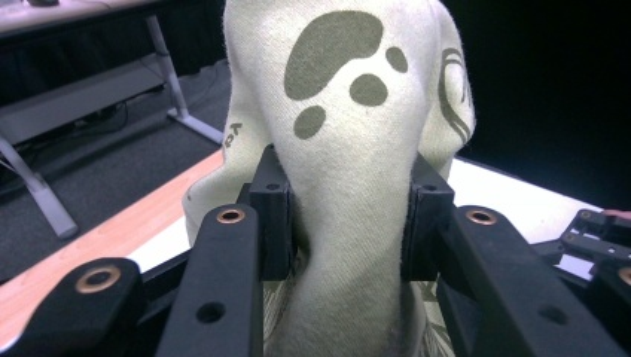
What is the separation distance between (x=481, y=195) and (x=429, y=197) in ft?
1.286

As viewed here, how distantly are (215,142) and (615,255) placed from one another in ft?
5.526

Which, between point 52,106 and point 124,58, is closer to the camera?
point 52,106

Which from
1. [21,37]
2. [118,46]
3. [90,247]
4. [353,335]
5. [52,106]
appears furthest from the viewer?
[118,46]

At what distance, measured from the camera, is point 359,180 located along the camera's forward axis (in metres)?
0.076

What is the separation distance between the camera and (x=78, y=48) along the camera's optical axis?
1479 mm

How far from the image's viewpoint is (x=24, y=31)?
2.623 feet

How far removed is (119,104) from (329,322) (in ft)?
7.516

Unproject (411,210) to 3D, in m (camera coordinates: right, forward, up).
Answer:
(0.024, 0.082, -0.008)

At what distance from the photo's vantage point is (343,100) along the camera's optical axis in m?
0.079

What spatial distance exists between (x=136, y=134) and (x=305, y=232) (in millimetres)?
1996

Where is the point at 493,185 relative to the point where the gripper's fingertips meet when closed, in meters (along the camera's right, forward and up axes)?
(0.230, 0.323, -0.007)

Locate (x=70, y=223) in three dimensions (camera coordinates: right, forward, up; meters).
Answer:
(-0.960, 1.254, -0.177)

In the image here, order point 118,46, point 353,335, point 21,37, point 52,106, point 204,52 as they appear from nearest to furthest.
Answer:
point 353,335 → point 21,37 → point 52,106 → point 118,46 → point 204,52

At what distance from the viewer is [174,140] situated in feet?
5.695

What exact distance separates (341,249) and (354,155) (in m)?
0.023

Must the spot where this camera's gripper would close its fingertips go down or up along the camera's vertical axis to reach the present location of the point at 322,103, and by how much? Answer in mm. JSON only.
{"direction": "up", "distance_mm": 21}

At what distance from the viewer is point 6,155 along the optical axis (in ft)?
4.217

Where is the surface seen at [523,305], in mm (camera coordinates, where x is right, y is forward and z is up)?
(33, 51, -20)

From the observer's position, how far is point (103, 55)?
156.3cm

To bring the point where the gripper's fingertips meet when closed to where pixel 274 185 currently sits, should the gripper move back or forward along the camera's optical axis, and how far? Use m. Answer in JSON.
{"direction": "back", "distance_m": 0.028}

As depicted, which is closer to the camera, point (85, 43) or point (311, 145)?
point (311, 145)

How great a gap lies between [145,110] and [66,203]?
797mm

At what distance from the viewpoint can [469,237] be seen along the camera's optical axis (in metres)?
0.069

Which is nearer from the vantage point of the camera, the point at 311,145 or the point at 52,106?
the point at 311,145

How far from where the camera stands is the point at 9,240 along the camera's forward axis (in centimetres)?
126.5

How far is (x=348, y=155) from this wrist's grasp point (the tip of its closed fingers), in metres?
0.036
